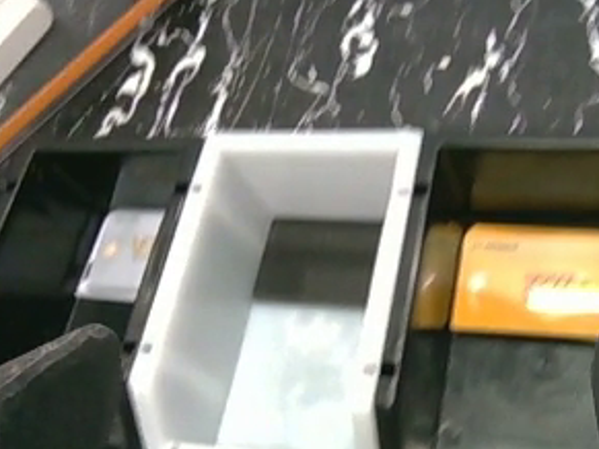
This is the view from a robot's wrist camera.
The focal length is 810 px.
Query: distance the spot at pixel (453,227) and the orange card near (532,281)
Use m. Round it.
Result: Approx. 0.05 m
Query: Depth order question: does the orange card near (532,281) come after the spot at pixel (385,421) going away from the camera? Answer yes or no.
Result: Yes
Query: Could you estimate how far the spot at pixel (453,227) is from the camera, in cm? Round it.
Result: Approx. 41 cm
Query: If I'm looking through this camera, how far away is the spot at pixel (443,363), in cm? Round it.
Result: Approx. 40 cm
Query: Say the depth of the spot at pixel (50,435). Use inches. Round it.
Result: Approx. 5 in
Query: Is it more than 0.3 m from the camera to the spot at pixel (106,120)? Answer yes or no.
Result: Yes
